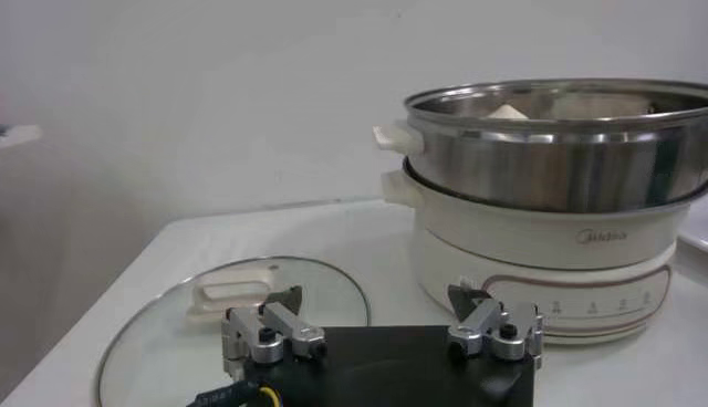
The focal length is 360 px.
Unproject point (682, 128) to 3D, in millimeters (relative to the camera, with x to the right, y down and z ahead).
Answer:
(231, -55, 255)

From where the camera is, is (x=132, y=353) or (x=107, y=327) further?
(x=107, y=327)

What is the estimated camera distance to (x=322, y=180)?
70.4 centimetres

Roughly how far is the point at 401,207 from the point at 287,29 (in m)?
0.36

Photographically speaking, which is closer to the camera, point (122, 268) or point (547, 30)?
point (547, 30)

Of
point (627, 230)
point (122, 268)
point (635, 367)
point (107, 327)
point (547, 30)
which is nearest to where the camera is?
point (627, 230)

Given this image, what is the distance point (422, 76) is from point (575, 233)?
44.0cm

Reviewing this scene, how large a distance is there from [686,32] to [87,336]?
104.2cm

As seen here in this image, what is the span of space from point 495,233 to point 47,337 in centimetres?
96.1

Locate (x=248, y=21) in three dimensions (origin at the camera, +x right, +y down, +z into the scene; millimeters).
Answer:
(-179, -303, 591)

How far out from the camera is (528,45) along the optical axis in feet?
2.09

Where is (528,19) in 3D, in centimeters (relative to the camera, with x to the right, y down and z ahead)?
(29.4, -32.2, 61.9)

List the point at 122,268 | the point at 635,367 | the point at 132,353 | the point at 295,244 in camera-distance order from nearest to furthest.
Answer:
the point at 635,367 → the point at 132,353 → the point at 295,244 → the point at 122,268

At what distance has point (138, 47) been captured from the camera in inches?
23.32

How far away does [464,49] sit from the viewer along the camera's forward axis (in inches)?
24.85

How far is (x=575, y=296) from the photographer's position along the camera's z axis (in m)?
0.31

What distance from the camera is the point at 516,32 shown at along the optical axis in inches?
24.67

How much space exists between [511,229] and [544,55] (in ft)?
1.61

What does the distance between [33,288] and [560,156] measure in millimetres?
964

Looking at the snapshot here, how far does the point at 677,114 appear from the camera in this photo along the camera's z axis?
0.25 m

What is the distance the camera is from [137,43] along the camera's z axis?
0.59 meters

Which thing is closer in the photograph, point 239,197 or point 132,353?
point 132,353

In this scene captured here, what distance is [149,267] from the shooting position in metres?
0.55
